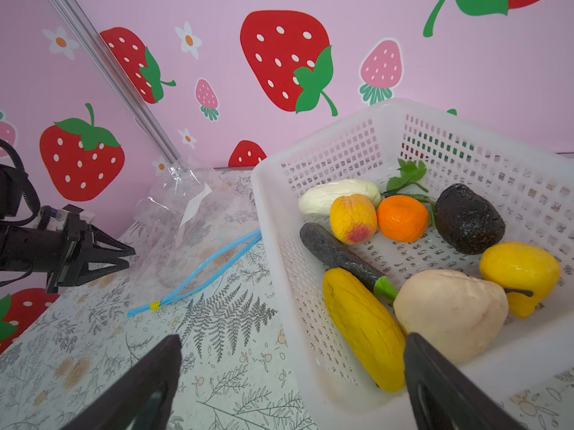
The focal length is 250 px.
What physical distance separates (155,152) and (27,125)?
0.274 metres

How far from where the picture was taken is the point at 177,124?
0.715m

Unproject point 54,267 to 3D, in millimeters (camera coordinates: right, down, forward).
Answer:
(-335, 71, 366)

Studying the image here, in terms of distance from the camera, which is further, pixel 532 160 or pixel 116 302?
pixel 116 302

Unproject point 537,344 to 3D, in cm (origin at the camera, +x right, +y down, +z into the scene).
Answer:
(13.7, 6.6, 13.2)

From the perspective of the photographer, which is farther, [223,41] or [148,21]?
[148,21]

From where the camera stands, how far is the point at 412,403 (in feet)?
0.289

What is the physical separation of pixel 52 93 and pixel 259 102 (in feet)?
1.574

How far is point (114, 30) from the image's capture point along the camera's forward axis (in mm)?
583

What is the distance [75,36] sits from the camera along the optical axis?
59.6 cm

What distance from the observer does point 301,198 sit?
0.406 meters

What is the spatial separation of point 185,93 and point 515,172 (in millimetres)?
663

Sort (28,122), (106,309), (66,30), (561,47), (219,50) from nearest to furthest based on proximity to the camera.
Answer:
(561,47)
(106,309)
(219,50)
(28,122)
(66,30)

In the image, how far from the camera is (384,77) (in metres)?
0.396

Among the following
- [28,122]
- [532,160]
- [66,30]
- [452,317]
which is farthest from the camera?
[66,30]

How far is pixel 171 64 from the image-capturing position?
0.577m

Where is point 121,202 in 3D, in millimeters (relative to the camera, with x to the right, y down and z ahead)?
(-465, -33, 703)

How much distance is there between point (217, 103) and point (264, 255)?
39.1 cm

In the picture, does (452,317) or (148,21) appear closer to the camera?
(452,317)

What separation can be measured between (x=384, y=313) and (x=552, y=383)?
0.131 meters

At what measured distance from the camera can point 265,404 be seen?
0.857 feet

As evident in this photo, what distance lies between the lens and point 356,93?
43.3 cm

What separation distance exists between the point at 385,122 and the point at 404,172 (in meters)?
0.084
